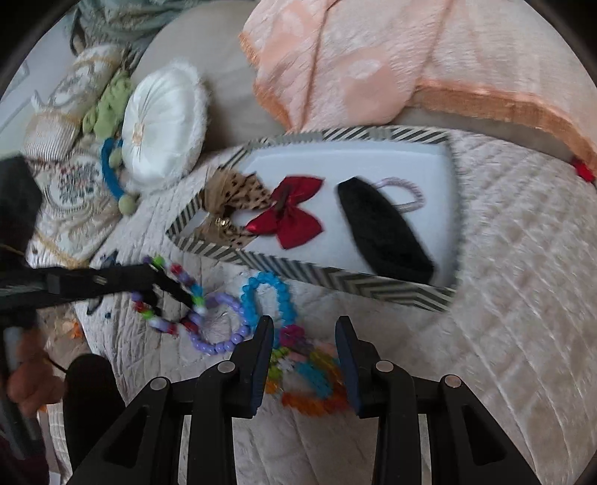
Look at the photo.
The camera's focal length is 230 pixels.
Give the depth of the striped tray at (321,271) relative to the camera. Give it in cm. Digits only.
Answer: 16.2
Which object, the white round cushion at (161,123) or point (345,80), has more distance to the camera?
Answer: white round cushion at (161,123)
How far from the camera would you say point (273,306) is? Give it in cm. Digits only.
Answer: 19.5
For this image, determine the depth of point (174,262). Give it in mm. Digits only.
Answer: 292
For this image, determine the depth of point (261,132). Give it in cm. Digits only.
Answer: 50.5
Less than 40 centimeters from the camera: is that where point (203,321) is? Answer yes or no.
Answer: yes
